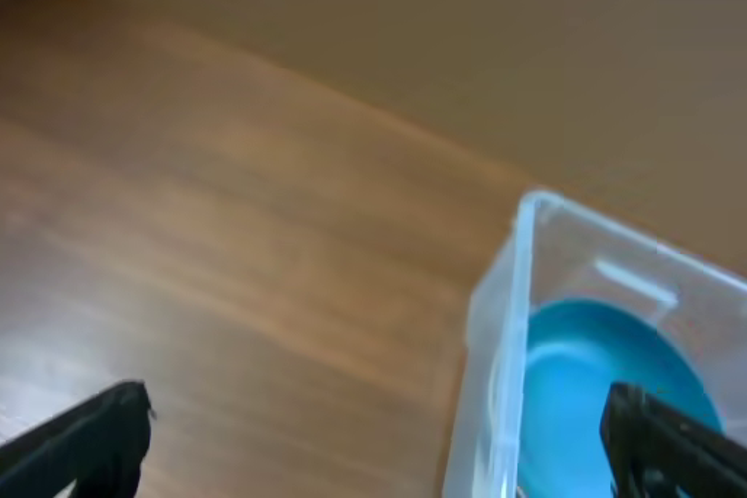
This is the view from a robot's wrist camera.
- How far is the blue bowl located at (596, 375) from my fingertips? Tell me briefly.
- 15.8 inches.
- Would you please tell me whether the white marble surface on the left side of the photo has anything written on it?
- The surface on the left is actually brown and looks like wood, not white marble, and no writing can be seen on it.
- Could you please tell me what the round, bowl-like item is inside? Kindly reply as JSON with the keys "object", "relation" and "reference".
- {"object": "round bowl-like item", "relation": "in", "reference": "translucent plastic container"}
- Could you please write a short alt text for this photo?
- A slightly blurry view past two dark gripper fingers of a clear plastic bin holding a blue bowl, beside a brown wood-look surface.
